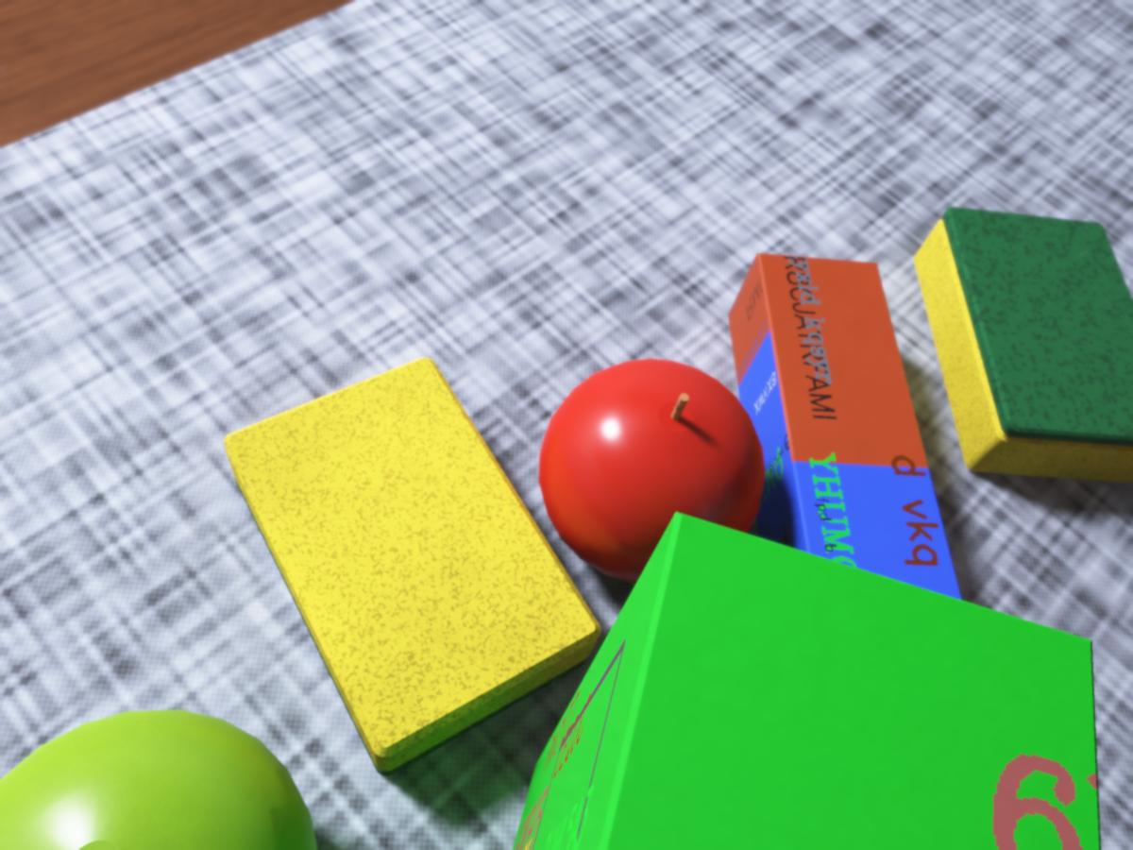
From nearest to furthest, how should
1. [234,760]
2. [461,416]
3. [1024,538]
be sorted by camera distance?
[234,760] < [461,416] < [1024,538]

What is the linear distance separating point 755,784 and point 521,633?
0.156 meters

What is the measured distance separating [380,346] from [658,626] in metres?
0.239

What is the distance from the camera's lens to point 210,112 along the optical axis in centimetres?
38.5

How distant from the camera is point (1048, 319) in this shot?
0.348 metres

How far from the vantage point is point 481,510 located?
27.9 cm

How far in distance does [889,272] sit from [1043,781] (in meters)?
0.308

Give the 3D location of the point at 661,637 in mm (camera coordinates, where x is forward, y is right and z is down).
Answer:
(118, 12, 27)

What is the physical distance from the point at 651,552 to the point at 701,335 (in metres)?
0.124

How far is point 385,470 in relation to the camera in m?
0.281

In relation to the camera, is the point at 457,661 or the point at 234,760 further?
the point at 457,661

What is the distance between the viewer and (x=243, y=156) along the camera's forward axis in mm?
375

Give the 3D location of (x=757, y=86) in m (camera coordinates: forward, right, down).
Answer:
(0.445, 0.091, -0.160)

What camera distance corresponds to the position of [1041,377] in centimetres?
33.3

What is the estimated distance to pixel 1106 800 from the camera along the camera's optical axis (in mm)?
290

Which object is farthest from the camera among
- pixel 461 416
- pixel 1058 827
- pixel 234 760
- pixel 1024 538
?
pixel 1024 538

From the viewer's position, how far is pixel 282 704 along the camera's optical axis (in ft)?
0.884

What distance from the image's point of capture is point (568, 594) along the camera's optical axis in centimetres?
26.9

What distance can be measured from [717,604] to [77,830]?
142 mm

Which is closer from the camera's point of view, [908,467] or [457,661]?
[457,661]

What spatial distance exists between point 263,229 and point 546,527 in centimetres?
16.0

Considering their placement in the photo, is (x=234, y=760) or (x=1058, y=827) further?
(x=234, y=760)

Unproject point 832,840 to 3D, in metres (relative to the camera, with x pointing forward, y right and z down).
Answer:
(0.109, 0.031, 0.048)
